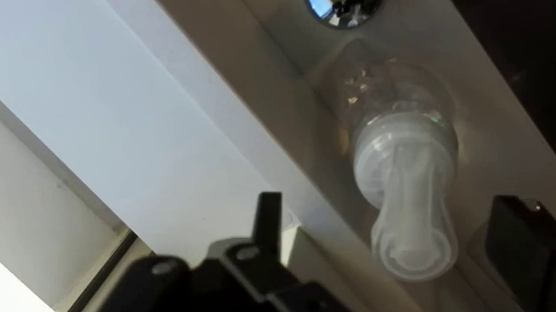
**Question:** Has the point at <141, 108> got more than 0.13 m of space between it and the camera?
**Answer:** Yes.

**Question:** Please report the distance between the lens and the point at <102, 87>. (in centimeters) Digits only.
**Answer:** 24.1

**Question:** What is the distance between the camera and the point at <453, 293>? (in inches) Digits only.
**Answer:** 12.9

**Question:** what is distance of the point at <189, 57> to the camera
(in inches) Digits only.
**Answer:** 9.0

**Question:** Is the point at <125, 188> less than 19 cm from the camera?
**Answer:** No.

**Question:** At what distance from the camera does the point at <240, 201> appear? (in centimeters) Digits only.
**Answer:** 25.7

